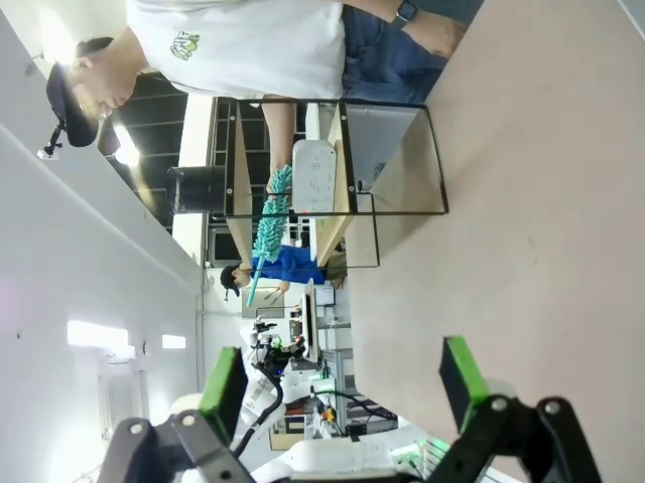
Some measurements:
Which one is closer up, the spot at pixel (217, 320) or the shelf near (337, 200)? shelf near (337, 200)
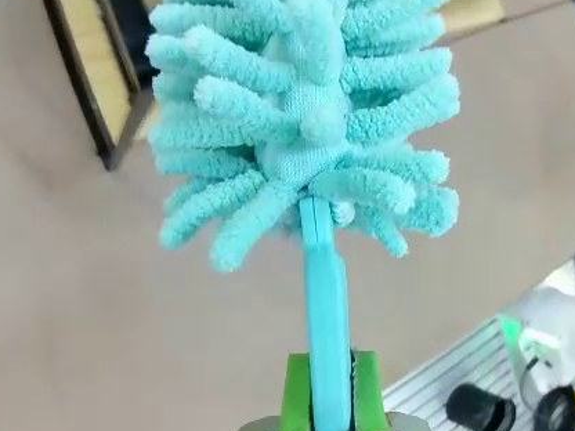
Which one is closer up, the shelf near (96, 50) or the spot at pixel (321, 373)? spot at pixel (321, 373)
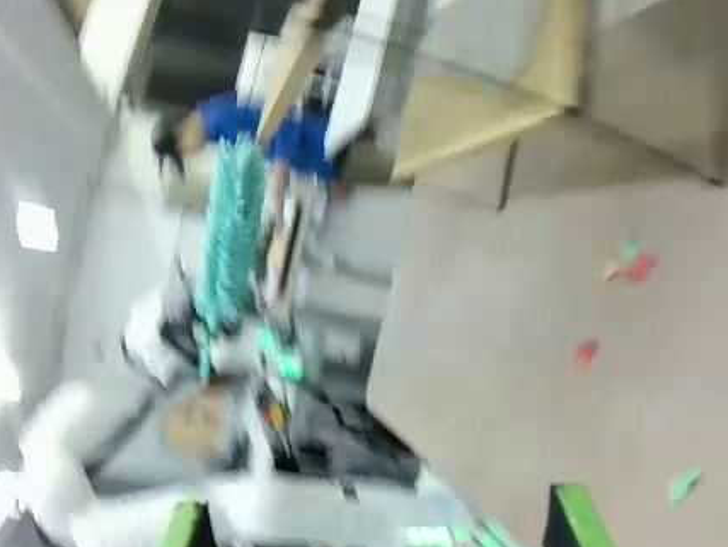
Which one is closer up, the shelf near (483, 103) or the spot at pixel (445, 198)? shelf near (483, 103)
